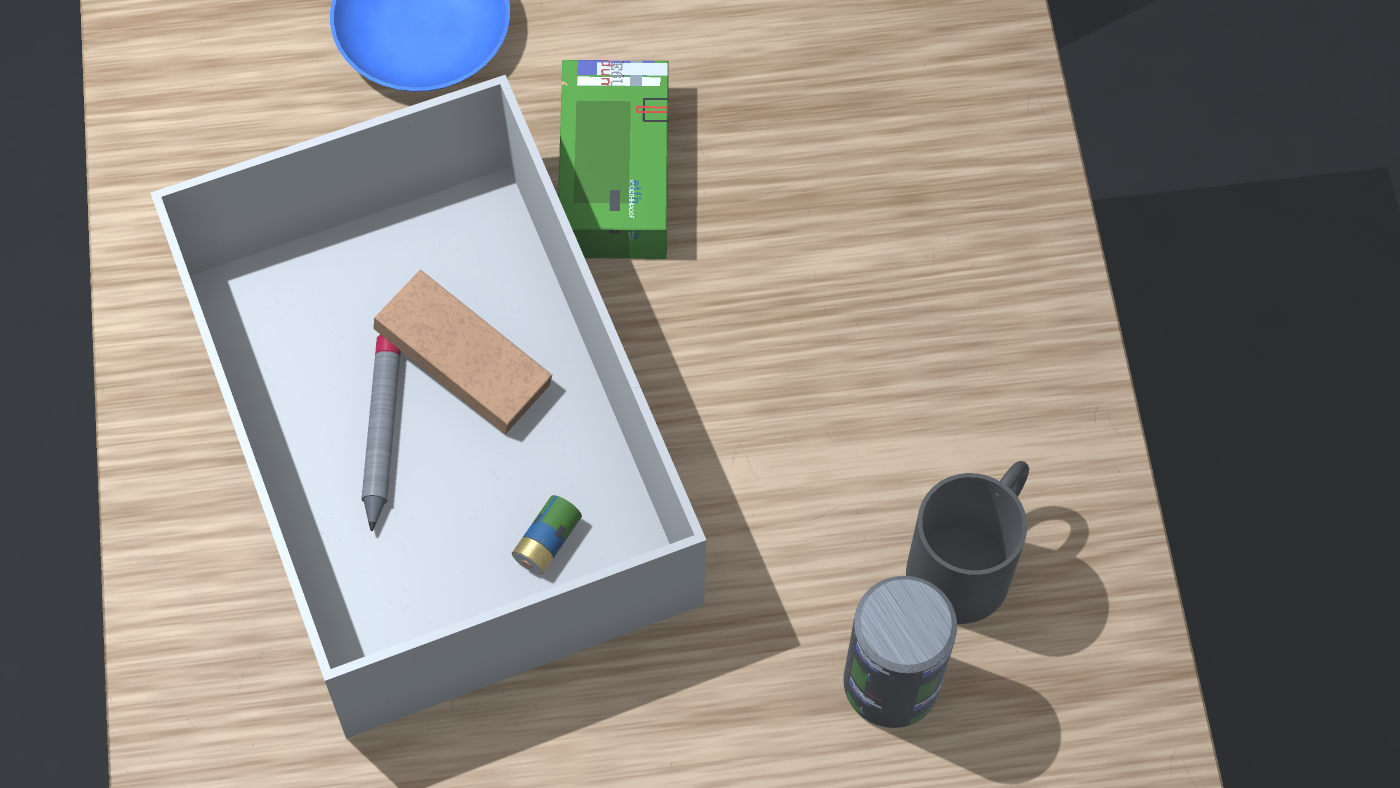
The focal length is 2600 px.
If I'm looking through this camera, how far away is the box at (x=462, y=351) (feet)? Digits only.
6.0
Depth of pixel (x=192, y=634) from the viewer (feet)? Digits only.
5.8
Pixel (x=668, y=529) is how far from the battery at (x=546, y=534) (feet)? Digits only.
0.3
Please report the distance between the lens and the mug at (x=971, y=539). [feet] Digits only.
5.9
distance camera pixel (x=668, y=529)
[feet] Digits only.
5.9
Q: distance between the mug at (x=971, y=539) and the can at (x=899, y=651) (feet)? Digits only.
0.6
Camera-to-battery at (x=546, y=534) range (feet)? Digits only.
5.8
